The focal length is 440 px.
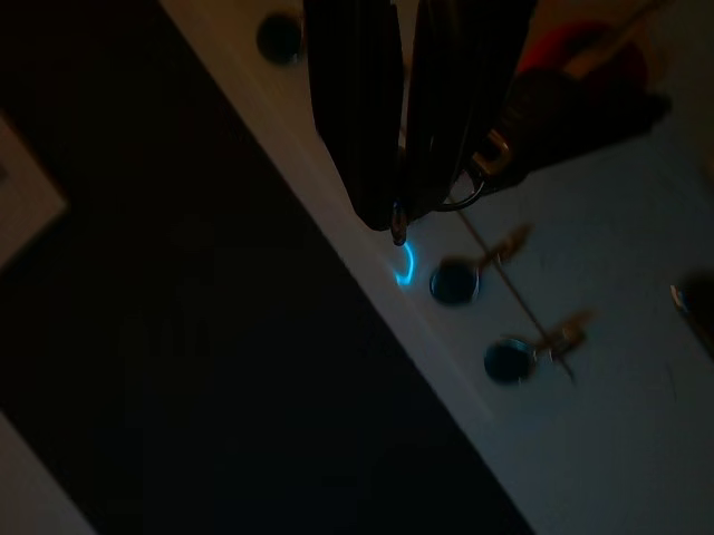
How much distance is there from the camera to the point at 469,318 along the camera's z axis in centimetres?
20.2

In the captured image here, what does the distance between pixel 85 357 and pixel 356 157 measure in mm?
257

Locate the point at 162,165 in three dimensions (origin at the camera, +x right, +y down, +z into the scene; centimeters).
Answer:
(-10.1, -5.7, 23.0)

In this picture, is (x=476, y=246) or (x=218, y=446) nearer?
(x=476, y=246)

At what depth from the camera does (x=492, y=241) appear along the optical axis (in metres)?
0.19

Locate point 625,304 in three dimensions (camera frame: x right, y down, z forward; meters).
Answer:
(0.112, 0.012, 0.183)

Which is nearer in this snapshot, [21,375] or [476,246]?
[476,246]

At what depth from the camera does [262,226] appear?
0.22 metres

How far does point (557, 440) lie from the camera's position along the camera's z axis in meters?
0.21

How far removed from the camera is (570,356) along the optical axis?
19.4 centimetres

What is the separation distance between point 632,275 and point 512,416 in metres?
0.08

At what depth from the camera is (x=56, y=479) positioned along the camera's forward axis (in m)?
0.29

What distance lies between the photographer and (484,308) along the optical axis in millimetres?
199

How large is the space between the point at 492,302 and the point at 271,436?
0.14 meters

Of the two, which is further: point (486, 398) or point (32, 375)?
point (32, 375)

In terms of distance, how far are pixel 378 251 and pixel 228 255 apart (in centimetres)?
8.1

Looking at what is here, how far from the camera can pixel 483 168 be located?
12.9cm

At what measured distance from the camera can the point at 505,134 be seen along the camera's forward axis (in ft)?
0.41

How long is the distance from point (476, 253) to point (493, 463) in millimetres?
108

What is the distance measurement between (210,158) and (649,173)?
0.19 m

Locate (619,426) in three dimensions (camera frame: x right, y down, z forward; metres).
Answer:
(0.118, 0.068, 0.196)
